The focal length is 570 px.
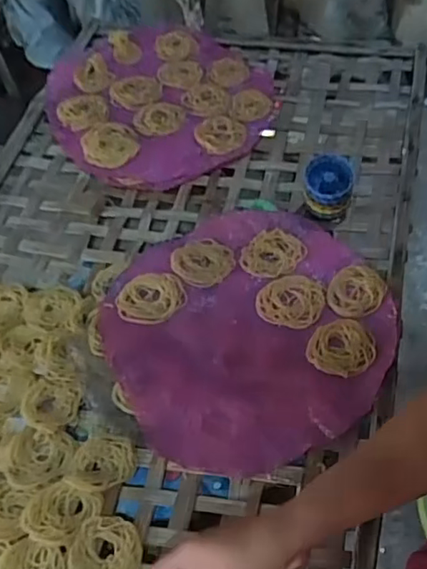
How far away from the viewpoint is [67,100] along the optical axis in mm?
1017

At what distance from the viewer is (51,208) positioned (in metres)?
0.877

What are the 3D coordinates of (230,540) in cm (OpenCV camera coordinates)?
(1.2, 19.8, 41.7)

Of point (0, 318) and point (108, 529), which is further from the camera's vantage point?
point (0, 318)

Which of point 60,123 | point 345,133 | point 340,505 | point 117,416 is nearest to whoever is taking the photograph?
point 340,505

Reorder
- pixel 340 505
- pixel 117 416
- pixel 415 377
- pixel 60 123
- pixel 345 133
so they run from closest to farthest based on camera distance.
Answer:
pixel 340 505 → pixel 117 416 → pixel 345 133 → pixel 60 123 → pixel 415 377

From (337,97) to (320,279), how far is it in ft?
1.209

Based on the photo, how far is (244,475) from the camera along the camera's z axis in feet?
1.804

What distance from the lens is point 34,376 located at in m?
0.687

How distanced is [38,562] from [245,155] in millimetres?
602

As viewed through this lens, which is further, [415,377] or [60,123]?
[415,377]

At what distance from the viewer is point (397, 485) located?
41.3 cm

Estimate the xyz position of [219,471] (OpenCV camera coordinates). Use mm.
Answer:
(5, 190, 560)

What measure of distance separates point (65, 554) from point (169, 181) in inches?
20.98

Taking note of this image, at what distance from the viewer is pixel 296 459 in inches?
21.59

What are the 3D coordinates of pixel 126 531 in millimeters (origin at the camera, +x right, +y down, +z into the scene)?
(-84, 239, 537)

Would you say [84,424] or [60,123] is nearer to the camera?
[84,424]

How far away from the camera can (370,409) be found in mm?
561

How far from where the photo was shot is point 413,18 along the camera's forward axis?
2317 millimetres

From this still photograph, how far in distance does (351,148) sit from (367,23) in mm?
1820

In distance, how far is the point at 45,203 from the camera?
2.897 feet

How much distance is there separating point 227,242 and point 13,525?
1.343ft

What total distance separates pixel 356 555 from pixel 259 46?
86.0 cm
